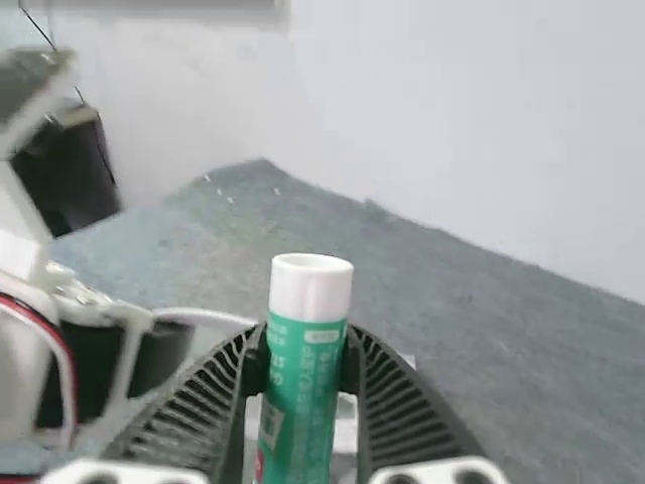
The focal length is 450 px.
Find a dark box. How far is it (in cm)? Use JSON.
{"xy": [71, 162], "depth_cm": 124.0}
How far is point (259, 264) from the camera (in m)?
0.53
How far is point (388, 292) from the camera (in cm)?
47.6
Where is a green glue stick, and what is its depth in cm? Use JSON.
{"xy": [303, 353], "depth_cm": 11.1}
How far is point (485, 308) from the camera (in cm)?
45.0
